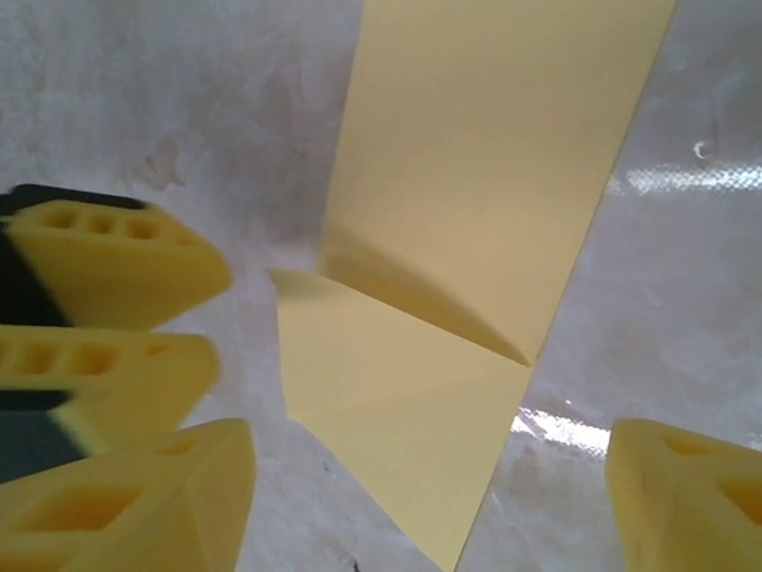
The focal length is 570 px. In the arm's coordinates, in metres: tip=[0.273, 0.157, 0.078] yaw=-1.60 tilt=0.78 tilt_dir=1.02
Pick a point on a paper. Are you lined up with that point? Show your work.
Paper: pixel (500, 75)
Spot straight below the gripper: (607, 348)
Error right in the image: about -0.031 m
Error up in the image: about 0.073 m
Image right, in the arm's axes = (cos(yaw), sin(yaw)) = (cos(-1.60), sin(-1.60)) = (-0.029, -1.000)
Image up, in the arm's axes = (-sin(yaw), cos(yaw)) = (1.000, -0.029)
Move = error right * image right + error up * image up = -0.031 * (-0.029, -1.000) + 0.073 * (1.000, -0.029) = (0.074, 0.029) m
Goal = tip + move = (0.273, 0.157) + (0.074, 0.029) = (0.347, 0.186) m
Distance to move = sqrt(0.074^2 + 0.029^2) = 0.079 m
Lined up (within 0.02 m)? 0.079 >= 0.02, so no
